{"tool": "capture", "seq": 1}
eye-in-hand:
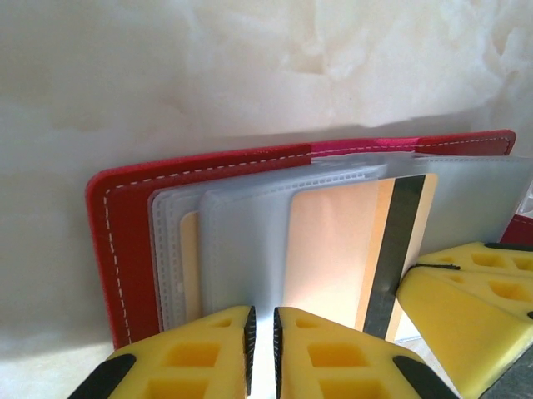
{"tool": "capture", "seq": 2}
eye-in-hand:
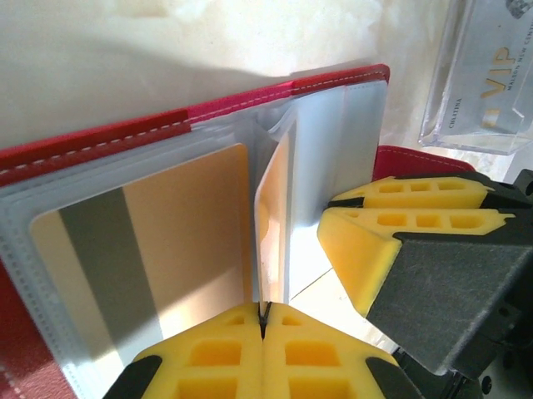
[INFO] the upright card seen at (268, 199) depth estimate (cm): 10
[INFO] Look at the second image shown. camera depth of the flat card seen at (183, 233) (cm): 9
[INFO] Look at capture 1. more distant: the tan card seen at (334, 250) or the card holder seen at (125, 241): tan card
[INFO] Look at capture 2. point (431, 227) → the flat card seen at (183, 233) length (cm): 9
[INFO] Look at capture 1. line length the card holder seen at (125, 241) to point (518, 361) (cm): 11
